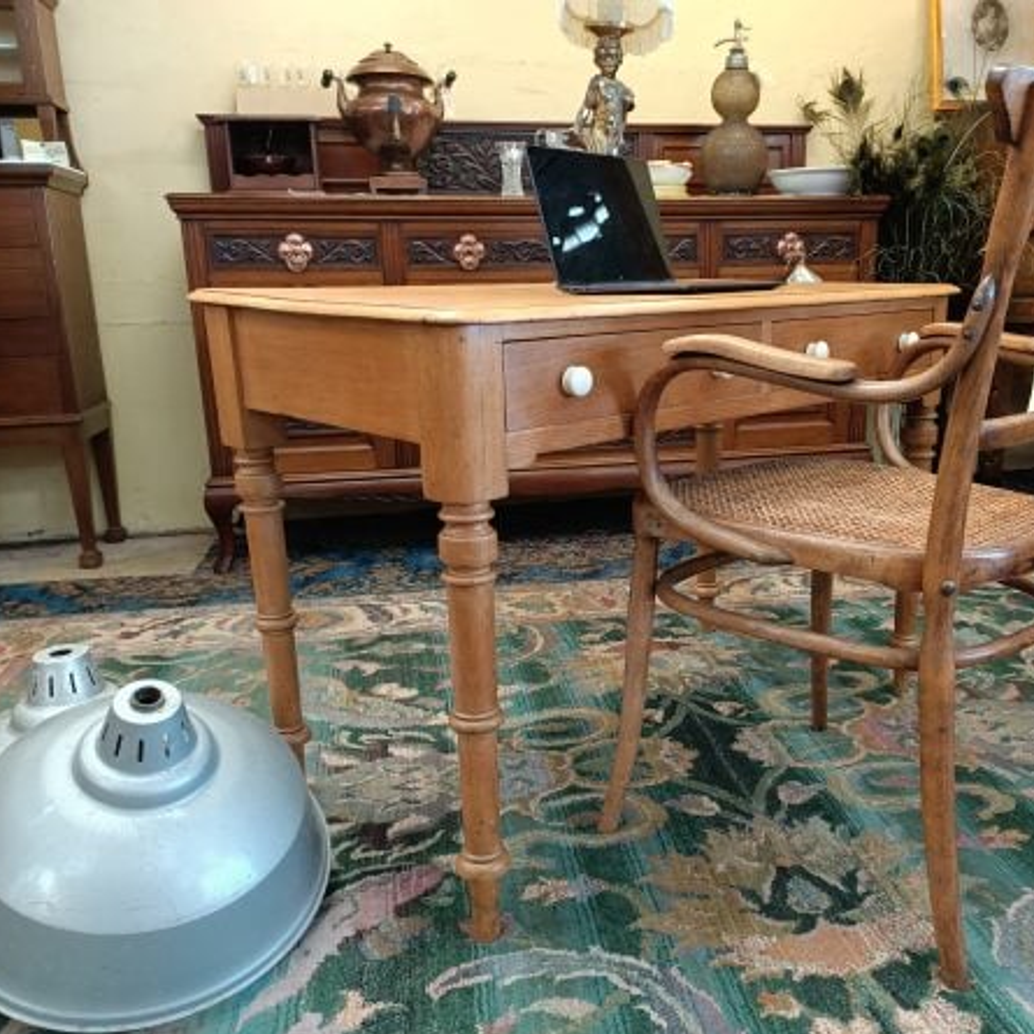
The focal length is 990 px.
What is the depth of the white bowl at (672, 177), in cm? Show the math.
Opposite edges: (649, 173), (693, 173)
True size ~ 12.9 cm
Size in pixels = 693 - 649 = 44 px
Depth = focal length * true size / size in pixels = 990 * 12.9 / 44 = 290.2 cm
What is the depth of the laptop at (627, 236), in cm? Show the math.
Opposite edges: (555, 282), (778, 282)
True size ~ 34.1 cm
Size in pixels = 778 - 555 = 223 px
Depth = focal length * true size / size in pixels = 990 * 34.1 / 223 = 151.4 cm
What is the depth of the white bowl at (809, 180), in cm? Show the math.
Opposite edges: (769, 181), (851, 179)
True size ~ 24.5 cm
Size in pixels = sqrt((851 - 769)**2 + (181 - 179)**2) = 82 px
Depth = focal length * true size / size in pixels = 990 * 24.5 / 82 = 295.8 cm
